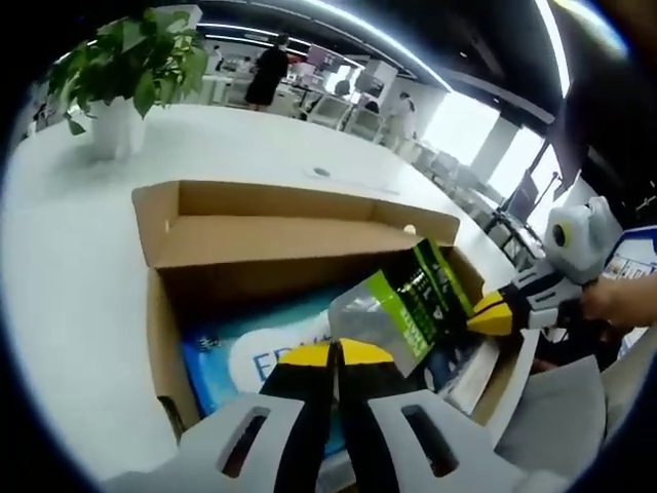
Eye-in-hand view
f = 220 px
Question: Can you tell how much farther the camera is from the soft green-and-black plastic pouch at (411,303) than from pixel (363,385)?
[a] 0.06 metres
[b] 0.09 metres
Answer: [b] 0.09 metres

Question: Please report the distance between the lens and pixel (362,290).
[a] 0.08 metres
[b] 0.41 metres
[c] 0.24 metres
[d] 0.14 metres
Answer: [d] 0.14 metres

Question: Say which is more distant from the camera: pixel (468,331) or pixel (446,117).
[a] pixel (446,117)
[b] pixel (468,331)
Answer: [a] pixel (446,117)

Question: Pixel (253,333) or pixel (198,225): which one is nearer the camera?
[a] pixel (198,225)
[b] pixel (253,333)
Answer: [b] pixel (253,333)

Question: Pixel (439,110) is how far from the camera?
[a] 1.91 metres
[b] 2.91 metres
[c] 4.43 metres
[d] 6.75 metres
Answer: [c] 4.43 metres

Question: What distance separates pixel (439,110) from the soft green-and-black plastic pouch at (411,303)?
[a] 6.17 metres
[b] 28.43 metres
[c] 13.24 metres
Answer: [a] 6.17 metres

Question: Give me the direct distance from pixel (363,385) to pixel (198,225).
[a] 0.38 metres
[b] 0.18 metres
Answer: [b] 0.18 metres

